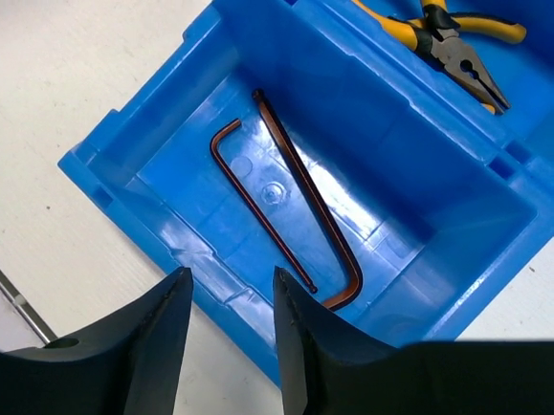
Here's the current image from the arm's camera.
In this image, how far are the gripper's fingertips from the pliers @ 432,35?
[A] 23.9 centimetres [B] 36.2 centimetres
A
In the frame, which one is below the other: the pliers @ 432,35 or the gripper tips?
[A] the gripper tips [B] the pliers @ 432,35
A
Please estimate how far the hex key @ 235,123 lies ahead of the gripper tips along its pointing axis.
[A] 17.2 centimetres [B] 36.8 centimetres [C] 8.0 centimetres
A
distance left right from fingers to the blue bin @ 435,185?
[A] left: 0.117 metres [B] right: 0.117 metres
B
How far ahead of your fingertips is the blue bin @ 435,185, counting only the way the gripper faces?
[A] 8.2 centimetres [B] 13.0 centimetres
A
